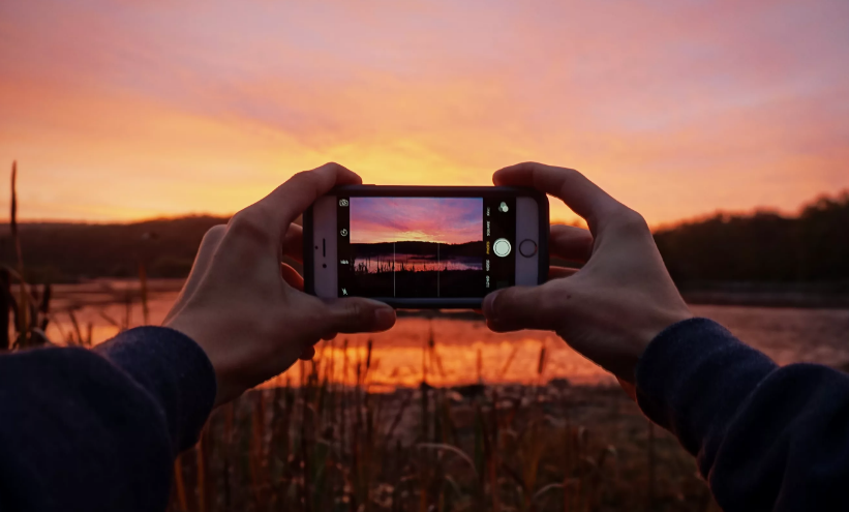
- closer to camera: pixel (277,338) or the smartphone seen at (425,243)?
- pixel (277,338)
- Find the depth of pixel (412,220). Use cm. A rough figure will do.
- 35 cm
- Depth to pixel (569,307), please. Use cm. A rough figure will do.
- 29 cm
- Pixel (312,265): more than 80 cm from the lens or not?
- no
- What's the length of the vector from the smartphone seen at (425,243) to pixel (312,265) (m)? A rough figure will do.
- 0.07 m
